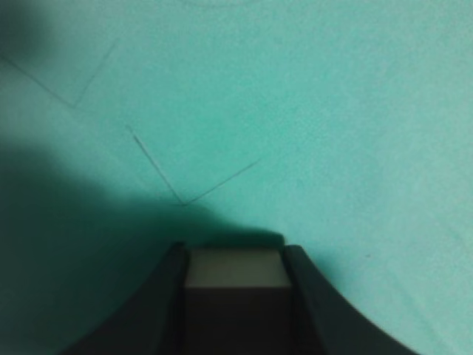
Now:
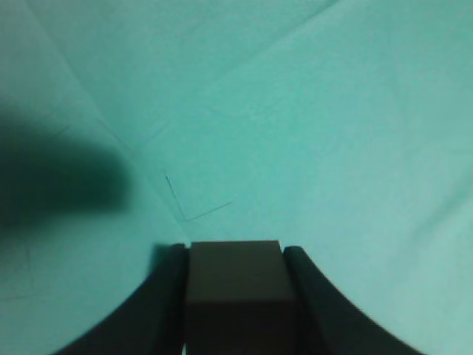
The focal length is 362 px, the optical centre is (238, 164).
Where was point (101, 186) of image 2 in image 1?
[36, 167]
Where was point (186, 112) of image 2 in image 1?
[142, 13]
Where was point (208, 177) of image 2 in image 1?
[207, 126]
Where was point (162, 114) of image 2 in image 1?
[102, 24]
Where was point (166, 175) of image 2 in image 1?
[134, 134]
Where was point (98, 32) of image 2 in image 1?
out of view
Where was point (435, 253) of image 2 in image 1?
out of view
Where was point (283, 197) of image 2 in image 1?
[349, 141]
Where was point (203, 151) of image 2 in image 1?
[188, 81]
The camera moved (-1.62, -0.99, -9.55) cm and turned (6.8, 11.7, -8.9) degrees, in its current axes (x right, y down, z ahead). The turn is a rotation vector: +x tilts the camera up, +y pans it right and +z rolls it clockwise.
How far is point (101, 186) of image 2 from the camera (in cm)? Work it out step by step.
In image 1: (36, 167)
Lens distortion: small
Without the rotation = (36, 167) rotated by (-6.8, -11.7, 8.9) degrees = (-77, 171)
Parallax in x = -77 − 101 = -178 px
Pixels from centre = -77 − 238 = -315 px
Depth = (focal length × move right − pixels from centre × move ahead) / parallax = (362 × (-1.62) − (-315) × (-9.55)) / (-178) = (-586.44 − 3008.25) / (-178) = -3594.69 / (-178) = 20.2 cm
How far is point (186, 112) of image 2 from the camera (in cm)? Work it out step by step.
In image 1: (142, 13)
Lens distortion: small
Without the rotation = (142, 13) rotated by (-6.8, -11.7, 8.9) degrees = (87, 34)
Parallax in x = 87 − 186 = -99 px
Pixels from centre = 87 − 238 = -151 px
Depth = (focal length × move right − pixels from centre × move ahead) / parallax = (362 × (-1.62) − (-151) × (-9.55)) / (-99) = (-586.44 − 1442.05) / (-99) = -2028.49 / (-99) = 20.5 cm
